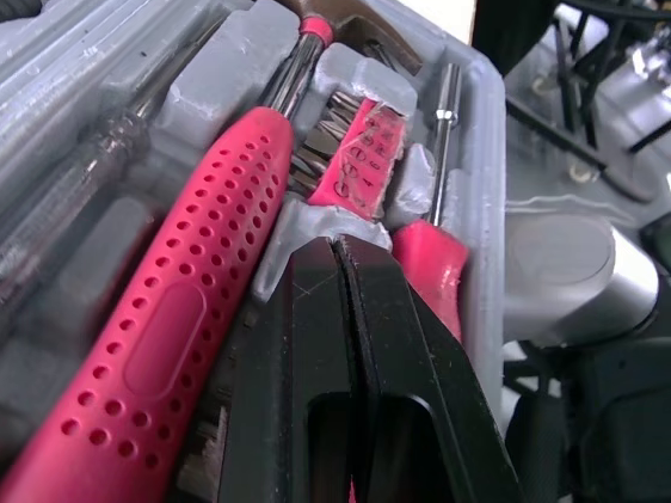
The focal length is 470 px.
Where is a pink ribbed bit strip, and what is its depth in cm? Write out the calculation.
Position in the image: (362, 151)
Edge pixels: (337, 149), (390, 176)
Size in pixels = √((390 − 337)² + (176 − 149)²) = 59 px
Physical size ≈ 1.7 cm
Distance from the camera = focal length × physical size ÷ size in pixels = 470 × 1.7 ÷ 59 = 13.5 cm
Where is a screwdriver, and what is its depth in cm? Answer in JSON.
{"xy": [10, 265], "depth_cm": 8.2}
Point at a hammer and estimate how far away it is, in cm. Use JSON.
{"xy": [183, 312], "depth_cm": 8.6}
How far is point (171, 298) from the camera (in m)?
0.086
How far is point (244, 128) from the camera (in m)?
0.116
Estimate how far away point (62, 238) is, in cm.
9.0
